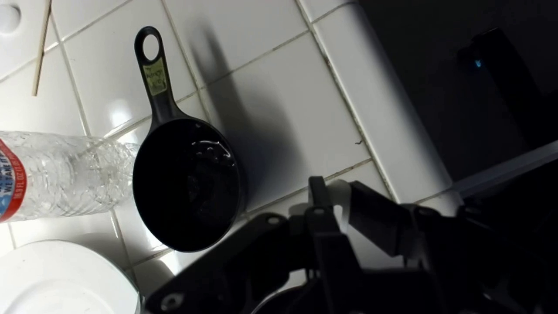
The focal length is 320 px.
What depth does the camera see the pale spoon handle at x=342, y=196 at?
14.9 centimetres

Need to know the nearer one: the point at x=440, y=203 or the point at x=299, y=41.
the point at x=440, y=203

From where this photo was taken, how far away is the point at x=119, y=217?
27.6 centimetres

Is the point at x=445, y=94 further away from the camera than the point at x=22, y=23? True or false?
true

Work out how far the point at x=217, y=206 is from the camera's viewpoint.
25.5 centimetres

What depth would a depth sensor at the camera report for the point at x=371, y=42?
23.8 centimetres

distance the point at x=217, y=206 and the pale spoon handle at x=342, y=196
13.4 centimetres

